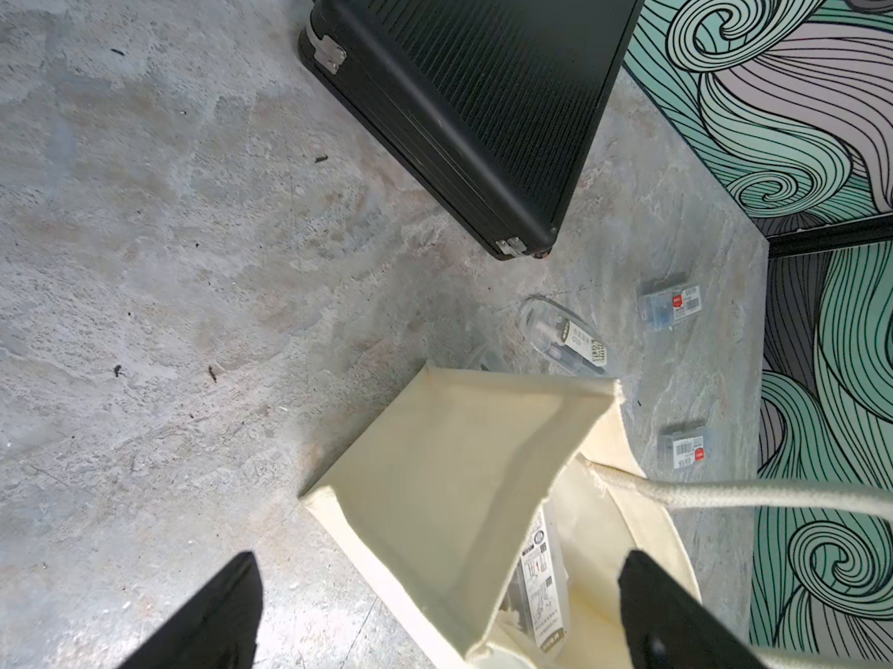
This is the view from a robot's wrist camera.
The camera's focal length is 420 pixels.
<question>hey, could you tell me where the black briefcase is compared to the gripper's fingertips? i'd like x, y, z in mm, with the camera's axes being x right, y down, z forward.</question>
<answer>(18, -225, 181)</answer>
